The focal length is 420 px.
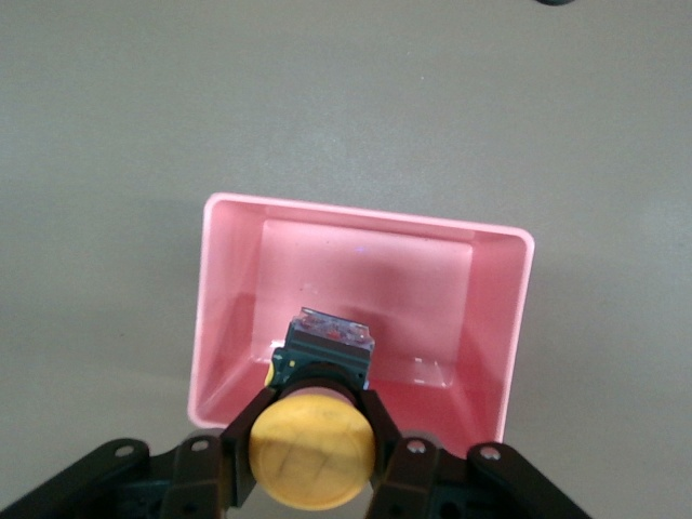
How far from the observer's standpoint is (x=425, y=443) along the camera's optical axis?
0.115m

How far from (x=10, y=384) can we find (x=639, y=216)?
15.91 inches

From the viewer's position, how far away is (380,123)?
0.244 meters

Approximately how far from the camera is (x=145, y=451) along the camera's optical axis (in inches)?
4.18

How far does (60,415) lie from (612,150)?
37.9 cm

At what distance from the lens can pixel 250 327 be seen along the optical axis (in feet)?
0.825

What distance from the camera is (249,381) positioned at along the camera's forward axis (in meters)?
0.237

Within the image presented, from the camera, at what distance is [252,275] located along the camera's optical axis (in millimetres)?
244

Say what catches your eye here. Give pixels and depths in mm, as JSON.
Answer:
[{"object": "yellow button", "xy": [313, 455], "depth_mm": 121}, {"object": "pink box", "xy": [227, 315], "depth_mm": 214}]

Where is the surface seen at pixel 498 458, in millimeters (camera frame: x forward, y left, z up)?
(105, -38, -50)

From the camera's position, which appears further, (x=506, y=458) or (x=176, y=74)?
(x=176, y=74)

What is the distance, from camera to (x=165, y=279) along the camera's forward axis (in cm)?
25.8

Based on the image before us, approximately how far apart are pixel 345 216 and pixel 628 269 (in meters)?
0.174

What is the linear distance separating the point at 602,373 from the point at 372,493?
218 millimetres

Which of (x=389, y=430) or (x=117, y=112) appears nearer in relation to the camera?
(x=389, y=430)

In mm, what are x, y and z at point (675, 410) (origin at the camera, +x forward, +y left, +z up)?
(251, -197, -90)

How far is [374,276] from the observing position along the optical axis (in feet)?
0.822

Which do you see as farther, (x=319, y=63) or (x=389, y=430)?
(x=319, y=63)
